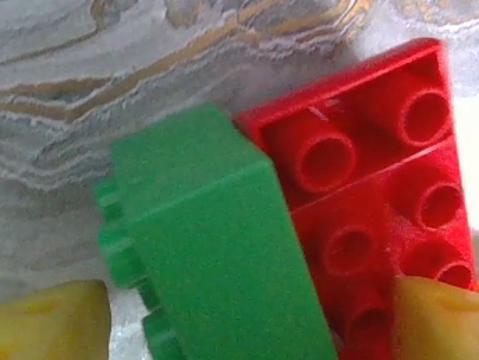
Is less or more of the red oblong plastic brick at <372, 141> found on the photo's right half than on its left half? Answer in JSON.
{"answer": "more"}
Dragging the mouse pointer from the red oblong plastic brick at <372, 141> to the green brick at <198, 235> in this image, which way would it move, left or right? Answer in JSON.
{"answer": "left"}
